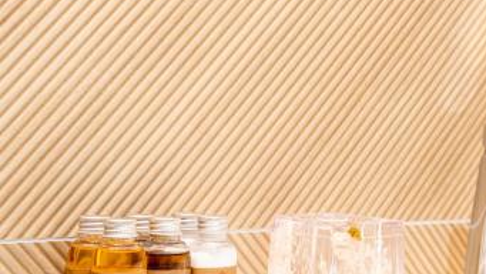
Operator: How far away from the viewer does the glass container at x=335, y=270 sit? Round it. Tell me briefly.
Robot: 1.02 metres from the camera.
